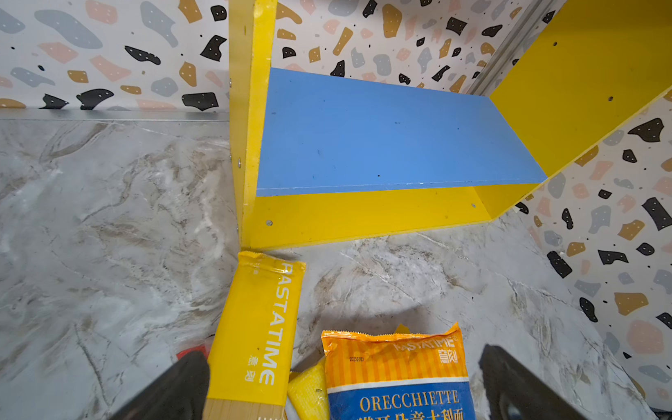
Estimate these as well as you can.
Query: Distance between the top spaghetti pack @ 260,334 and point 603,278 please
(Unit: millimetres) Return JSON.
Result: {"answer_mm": 680}
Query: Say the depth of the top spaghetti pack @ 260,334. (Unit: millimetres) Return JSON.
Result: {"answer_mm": 309}
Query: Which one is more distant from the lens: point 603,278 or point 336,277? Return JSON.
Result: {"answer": "point 603,278"}
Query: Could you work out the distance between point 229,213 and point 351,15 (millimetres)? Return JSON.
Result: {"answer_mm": 380}
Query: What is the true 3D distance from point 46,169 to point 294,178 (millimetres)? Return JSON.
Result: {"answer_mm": 342}
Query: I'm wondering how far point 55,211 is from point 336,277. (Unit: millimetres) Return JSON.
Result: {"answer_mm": 364}
